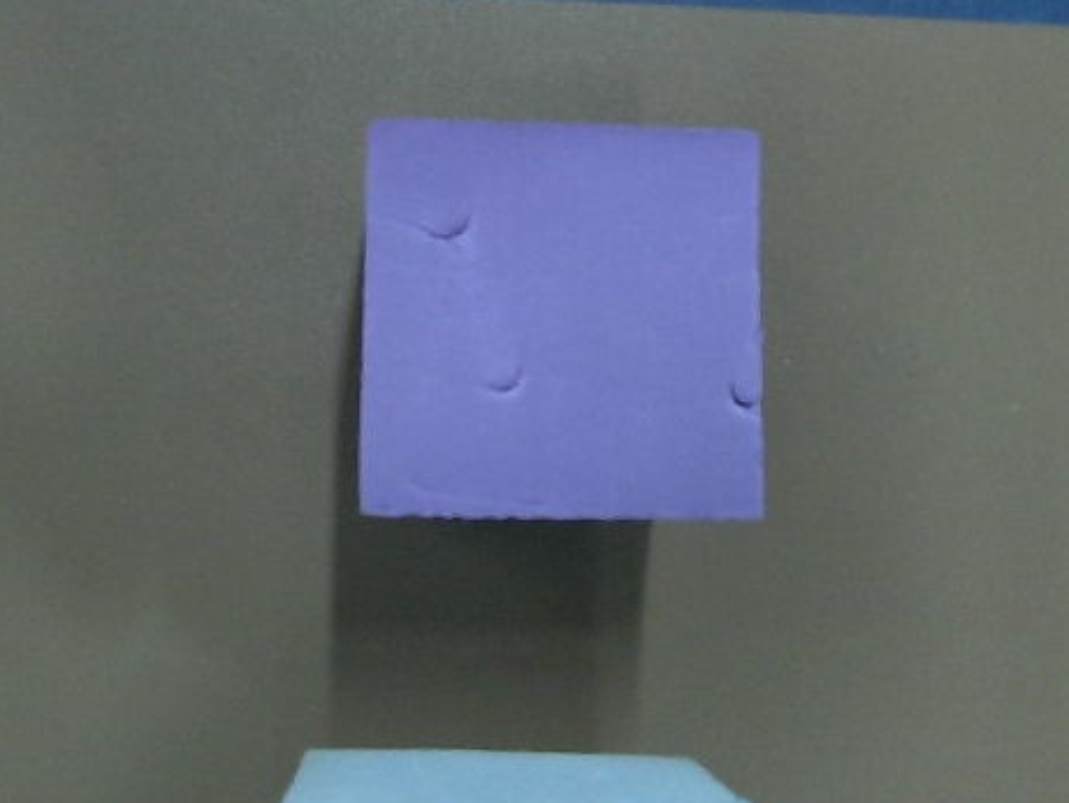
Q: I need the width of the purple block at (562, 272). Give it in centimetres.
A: I'd estimate 6.0 centimetres.
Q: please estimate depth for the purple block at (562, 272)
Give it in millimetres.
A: 162 millimetres, roughly.
